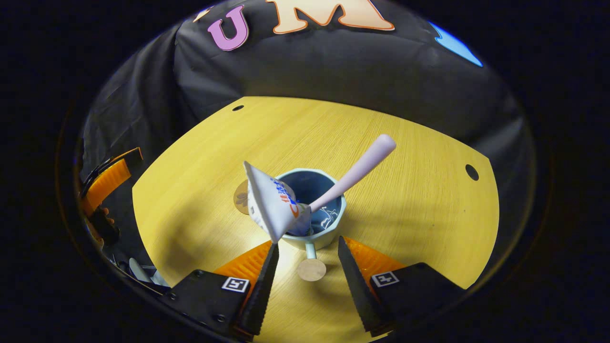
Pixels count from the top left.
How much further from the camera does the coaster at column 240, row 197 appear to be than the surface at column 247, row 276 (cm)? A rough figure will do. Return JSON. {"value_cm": 17}
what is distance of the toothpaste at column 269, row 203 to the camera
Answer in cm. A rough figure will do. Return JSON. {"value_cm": 8}
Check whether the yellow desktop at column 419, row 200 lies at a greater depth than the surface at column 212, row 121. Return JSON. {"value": false}
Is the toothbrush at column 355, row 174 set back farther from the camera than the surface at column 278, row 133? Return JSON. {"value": false}
